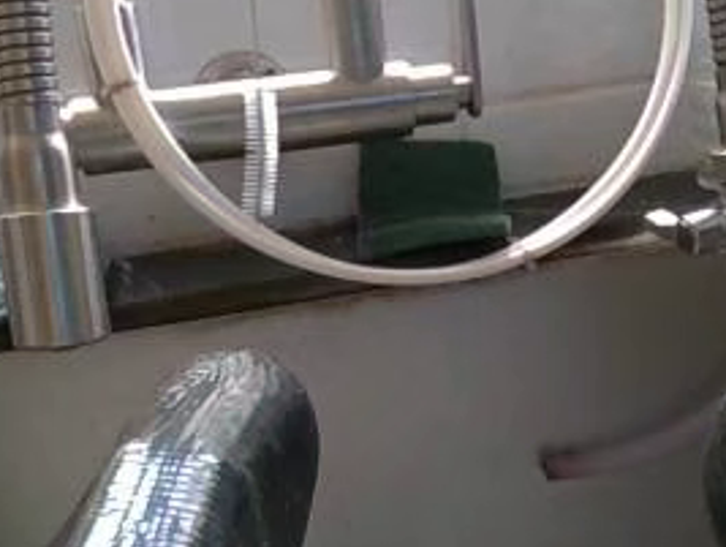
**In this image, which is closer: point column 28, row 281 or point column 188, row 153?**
point column 28, row 281

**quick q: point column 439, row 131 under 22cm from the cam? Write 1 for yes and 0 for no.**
0

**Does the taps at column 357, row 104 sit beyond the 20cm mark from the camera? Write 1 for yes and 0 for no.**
1

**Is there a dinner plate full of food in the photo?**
No, there isn't.

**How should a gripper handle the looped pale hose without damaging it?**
Grip it gently and avoid kinking it or pulling hard on its ends.

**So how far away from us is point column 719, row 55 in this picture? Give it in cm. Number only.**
33.5

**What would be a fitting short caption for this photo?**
Metal fittings and a looped hose by a tiled wall

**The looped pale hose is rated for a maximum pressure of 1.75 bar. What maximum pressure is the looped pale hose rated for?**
The looped pale hose is rated for a maximum of 1.75 bar.

